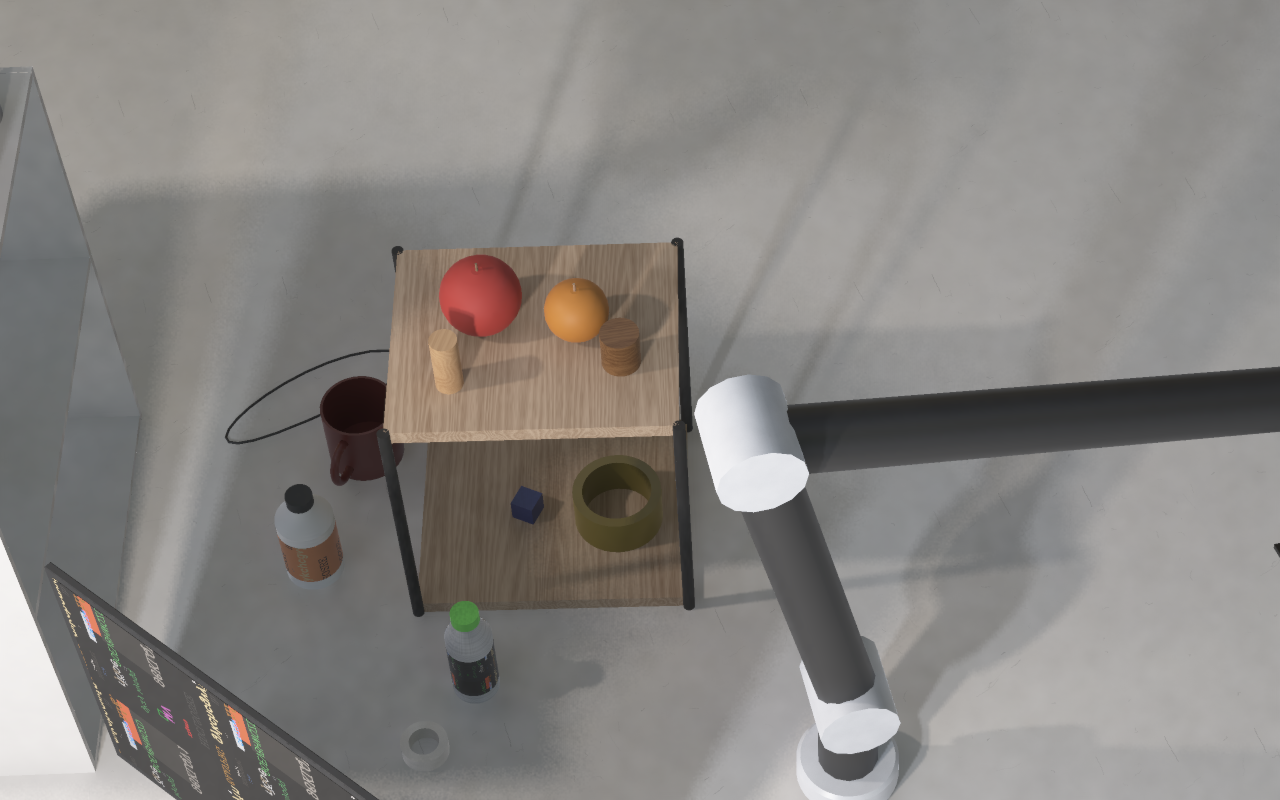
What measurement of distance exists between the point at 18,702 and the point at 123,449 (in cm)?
44.3

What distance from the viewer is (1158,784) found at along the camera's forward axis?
106.01 inches

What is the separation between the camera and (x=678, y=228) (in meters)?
3.199

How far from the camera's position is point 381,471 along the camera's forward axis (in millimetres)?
2977

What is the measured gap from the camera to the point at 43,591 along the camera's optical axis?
9.509 ft

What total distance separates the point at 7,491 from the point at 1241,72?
162.7cm

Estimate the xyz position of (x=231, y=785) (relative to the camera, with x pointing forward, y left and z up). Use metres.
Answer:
(2.480, 0.384, -0.363)

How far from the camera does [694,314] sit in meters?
3.113

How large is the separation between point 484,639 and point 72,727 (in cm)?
42.9

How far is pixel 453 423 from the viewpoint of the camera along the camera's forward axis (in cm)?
262.3

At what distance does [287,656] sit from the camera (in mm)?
2840

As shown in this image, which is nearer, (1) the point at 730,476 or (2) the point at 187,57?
(1) the point at 730,476

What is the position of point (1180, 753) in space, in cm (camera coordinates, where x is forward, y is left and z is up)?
(271.4, -55.6, -36.4)

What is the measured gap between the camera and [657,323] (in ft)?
8.830

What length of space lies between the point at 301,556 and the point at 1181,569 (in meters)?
0.951

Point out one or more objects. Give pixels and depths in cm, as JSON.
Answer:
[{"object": "mug", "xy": [355, 429], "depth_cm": 302.4}]

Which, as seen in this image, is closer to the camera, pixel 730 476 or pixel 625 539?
pixel 730 476
